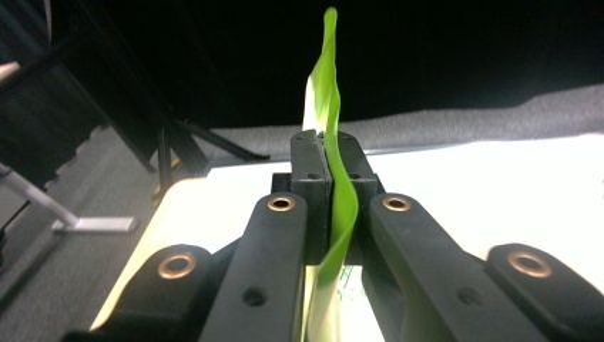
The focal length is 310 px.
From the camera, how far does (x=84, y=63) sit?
1.043 metres

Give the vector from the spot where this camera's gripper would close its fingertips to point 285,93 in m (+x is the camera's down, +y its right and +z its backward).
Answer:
(-0.291, -0.068, -1.067)

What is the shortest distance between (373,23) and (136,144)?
103.5cm

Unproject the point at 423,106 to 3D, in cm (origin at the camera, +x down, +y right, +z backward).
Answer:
(-25.0, 46.6, -118.3)

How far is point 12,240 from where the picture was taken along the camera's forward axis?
161.6 cm

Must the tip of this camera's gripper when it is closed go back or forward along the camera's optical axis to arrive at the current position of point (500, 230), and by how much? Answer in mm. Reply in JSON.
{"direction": "forward", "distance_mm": 160}

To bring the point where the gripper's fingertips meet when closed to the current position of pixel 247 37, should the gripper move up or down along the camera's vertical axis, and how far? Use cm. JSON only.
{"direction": "up", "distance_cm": 44.1}

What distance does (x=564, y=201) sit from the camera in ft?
0.877

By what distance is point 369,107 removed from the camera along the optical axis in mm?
1212

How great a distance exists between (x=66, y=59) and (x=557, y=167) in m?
1.272

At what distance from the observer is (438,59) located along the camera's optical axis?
1.034 metres

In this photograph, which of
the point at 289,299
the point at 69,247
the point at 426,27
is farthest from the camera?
the point at 69,247

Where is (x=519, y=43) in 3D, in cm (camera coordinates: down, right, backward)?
(-40.5, 68.8, -97.1)

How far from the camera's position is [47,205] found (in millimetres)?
1381

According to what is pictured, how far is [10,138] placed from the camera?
167.9cm

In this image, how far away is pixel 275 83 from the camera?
1146 mm

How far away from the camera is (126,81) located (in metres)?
1.151

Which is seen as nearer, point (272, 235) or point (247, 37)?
point (272, 235)

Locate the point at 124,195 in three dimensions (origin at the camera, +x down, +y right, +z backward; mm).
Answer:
(127, -919, -1592)

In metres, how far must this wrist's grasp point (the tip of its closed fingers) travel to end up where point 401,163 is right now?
0.262

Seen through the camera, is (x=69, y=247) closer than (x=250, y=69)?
No

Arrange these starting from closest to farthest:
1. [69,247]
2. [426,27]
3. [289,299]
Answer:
[289,299] → [426,27] → [69,247]

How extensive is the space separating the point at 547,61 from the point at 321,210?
4.188 ft

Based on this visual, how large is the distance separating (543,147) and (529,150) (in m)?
0.013

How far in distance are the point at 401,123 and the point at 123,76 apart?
111.6cm

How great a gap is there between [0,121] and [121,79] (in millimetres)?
1061
